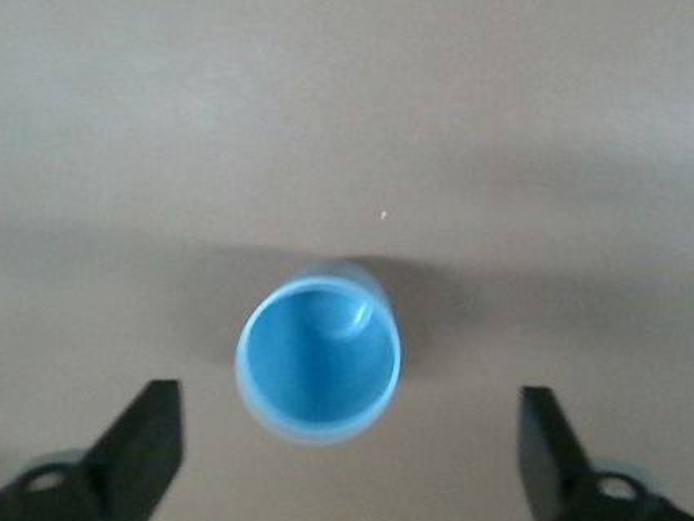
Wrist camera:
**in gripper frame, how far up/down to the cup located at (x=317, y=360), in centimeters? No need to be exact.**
down: 6

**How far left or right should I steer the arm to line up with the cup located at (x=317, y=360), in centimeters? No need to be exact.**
left: 4

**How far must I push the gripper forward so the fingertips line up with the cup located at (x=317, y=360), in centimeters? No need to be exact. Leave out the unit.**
22

